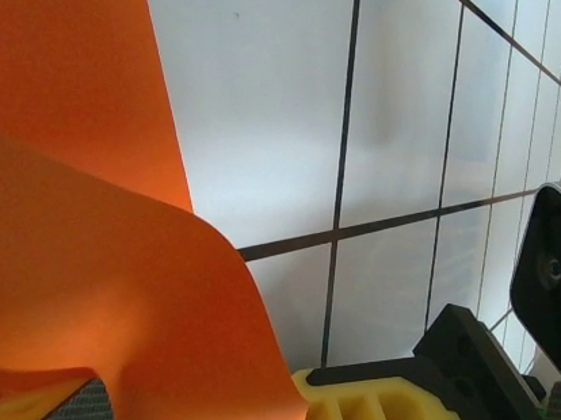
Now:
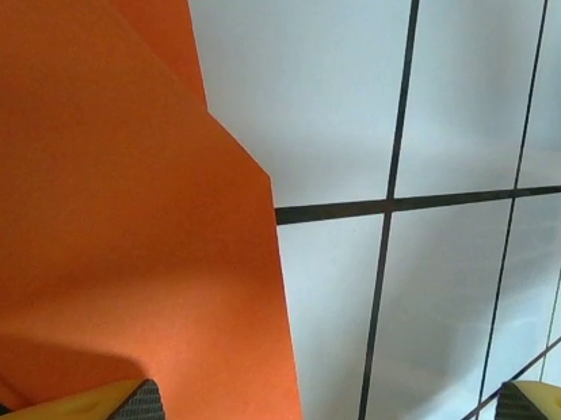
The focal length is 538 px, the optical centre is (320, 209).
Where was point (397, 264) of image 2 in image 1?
[344, 282]
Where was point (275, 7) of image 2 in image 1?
[242, 84]
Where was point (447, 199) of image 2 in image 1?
[383, 223]
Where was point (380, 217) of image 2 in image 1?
[328, 245]
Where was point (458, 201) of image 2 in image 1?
[392, 223]
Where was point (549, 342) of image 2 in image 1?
hidden
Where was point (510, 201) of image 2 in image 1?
[435, 219]
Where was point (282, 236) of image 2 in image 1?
[252, 268]
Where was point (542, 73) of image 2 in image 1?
[458, 106]
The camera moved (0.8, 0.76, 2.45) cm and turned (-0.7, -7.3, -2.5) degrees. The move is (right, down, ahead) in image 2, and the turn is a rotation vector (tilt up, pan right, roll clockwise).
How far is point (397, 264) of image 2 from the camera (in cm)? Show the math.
Match in image 1: (344, 282)
Lens distortion: small
Corrected for the turn = (344, 282) rotated by (0.7, 7.3, 2.5) degrees = (410, 279)
Shift in y = 279 - 264 = 15 px
Pixels from centre = 279 - 209 = 70 px
Depth = (focal length * move down - pixels from centre * move ahead) / shift = (538 * 0.76 - 70 * 2.45) / 15 = (408.88 - 171.5) / 15 = 237.38 / 15 = 15.8 cm
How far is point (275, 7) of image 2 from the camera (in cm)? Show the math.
Match in image 1: (242, 84)
Lens distortion: small
Corrected for the turn = (242, 84) rotated by (0.7, 7.3, 2.5) degrees = (317, 77)
Shift in y = 77 - 7 = 70 px
Pixels from centre = 77 - 209 = -132 px
Depth = (focal length * move down - pixels from centre * move ahead) / shift = (538 * 0.76 - (-132) * 2.45) / 70 = (408.88 - (-323.4)) / 70 = 732.28 / 70 = 10.5 cm
